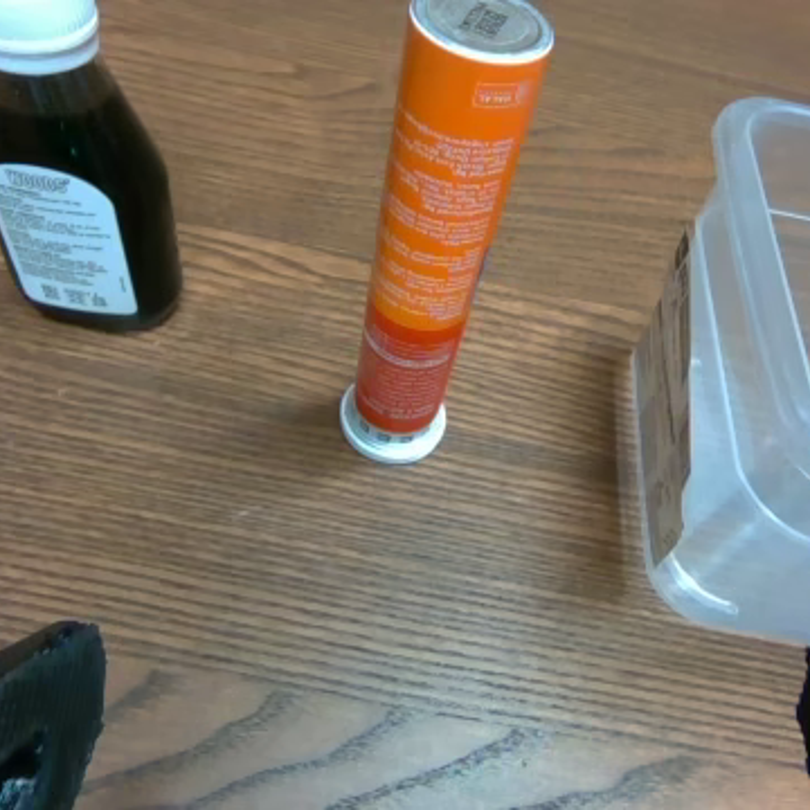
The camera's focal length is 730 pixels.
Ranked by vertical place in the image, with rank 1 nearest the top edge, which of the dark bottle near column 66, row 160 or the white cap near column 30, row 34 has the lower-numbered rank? the white cap
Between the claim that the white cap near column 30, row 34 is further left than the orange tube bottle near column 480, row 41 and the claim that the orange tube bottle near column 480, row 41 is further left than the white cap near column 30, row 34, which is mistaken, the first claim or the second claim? the second claim
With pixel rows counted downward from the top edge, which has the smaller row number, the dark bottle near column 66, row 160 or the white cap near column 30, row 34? the white cap
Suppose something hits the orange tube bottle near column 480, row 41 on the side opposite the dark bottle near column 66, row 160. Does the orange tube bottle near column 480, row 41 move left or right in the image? left
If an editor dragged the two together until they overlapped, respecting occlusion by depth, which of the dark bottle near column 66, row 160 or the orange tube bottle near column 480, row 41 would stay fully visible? the orange tube bottle
